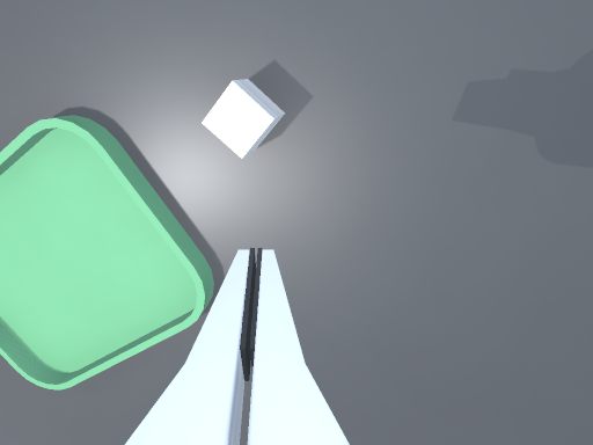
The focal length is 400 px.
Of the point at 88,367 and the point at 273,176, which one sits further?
the point at 88,367

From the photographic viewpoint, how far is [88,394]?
367 mm

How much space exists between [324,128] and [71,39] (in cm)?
16.9

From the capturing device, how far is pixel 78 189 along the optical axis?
0.285 metres

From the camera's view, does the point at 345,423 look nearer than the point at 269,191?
No

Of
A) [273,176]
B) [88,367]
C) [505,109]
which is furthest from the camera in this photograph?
[88,367]

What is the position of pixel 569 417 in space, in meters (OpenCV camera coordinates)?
(0.194, 0.139, 0.283)

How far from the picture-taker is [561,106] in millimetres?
214

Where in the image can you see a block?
(242, 117)

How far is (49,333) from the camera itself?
1.125 feet

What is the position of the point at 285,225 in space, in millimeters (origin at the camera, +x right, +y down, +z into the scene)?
(-7, 2, 269)

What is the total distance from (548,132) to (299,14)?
0.500 ft

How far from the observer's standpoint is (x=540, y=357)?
0.270 metres

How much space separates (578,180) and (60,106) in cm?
32.6

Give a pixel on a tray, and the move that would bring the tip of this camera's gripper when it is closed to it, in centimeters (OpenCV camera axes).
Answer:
(87, 256), offset (-14.7, 1.2, 17.2)

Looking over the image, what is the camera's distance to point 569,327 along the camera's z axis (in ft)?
0.848

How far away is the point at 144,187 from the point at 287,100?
0.114 metres

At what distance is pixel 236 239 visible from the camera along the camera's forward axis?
0.917 feet

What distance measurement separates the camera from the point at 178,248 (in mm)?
270
